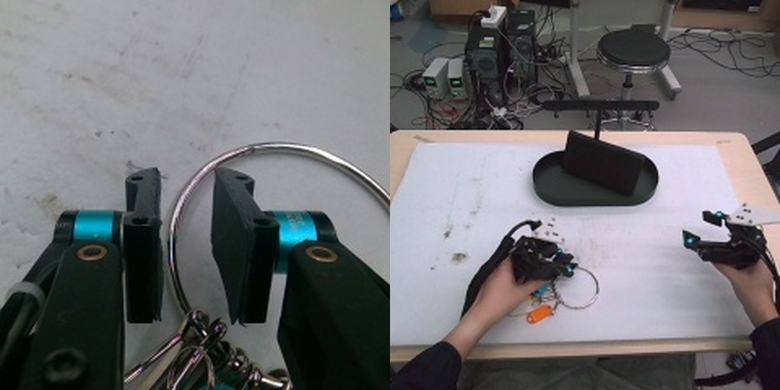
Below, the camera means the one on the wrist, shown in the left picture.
If I'm looking through this camera, how far away is the point at (147, 355)?
[1] 16.5 centimetres
[2] 6.3 centimetres
[3] 10.2 centimetres
[3]

If I'm looking through this camera, how far away is the point at (259, 250)?
[1] 7.6 centimetres
[2] 2.6 centimetres
[3] 4.5 centimetres
[4] 12.9 centimetres
[1]

Taking depth into account, what's the distance between the point at (309, 337) and the point at (147, 355)?
[1] 3.0 centimetres
[2] 1.8 centimetres
[3] 5.3 centimetres
[3]

